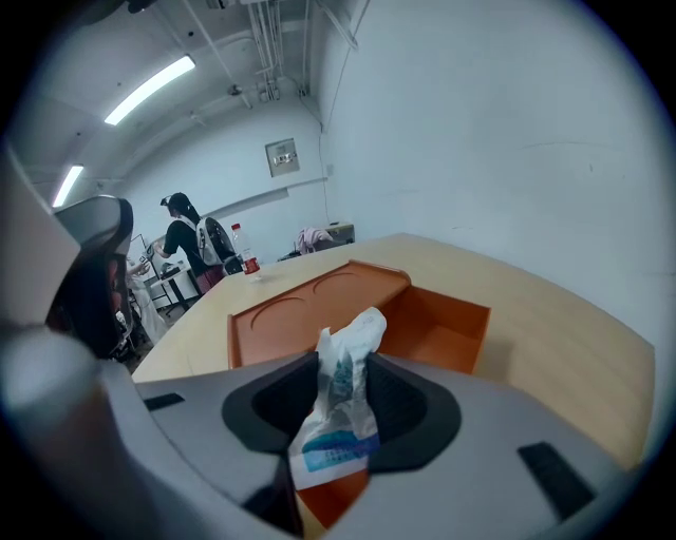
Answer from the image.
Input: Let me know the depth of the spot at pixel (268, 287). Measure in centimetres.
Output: 50.1
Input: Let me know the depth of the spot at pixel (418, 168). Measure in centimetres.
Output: 59.7
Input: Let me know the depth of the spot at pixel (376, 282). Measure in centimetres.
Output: 24.4
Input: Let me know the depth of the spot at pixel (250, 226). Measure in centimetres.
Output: 249.8
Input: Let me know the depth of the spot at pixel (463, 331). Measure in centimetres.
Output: 19.0
